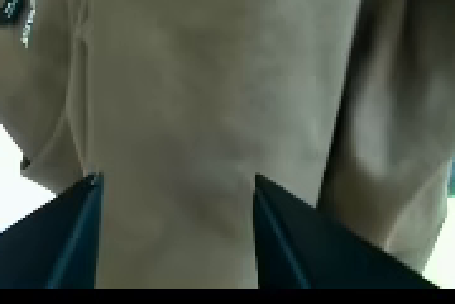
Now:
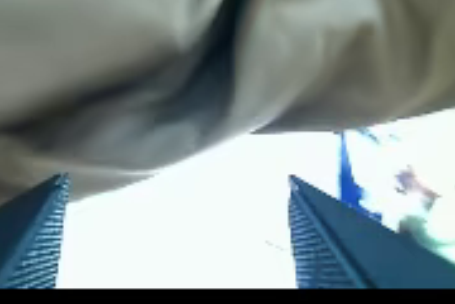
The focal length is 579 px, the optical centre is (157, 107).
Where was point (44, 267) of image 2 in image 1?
on the gripper
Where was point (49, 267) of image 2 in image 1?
on the gripper
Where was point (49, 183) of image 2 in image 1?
on the gripper
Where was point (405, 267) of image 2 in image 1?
on the gripper
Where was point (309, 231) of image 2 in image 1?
on the gripper
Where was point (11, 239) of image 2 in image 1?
on the gripper
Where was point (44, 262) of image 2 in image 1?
on the gripper
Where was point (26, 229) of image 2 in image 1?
on the gripper
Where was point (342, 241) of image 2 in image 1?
on the gripper
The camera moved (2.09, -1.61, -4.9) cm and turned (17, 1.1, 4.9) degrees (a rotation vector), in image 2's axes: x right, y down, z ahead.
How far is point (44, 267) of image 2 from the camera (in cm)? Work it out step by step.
In image 1: it moves with the camera, so can't triangulate
Estimated depth ≈ 14.0 cm
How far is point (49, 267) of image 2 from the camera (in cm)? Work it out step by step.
In image 1: it moves with the camera, so can't triangulate
Estimated depth ≈ 14.5 cm
